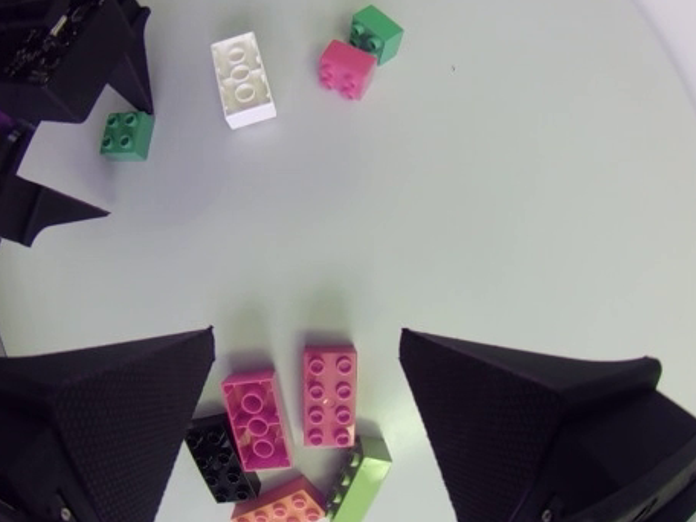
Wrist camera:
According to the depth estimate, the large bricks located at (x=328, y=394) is 19.5 cm from the camera.
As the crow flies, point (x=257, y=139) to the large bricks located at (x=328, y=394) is 16.7 cm.
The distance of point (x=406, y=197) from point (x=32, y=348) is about 32.0 cm.
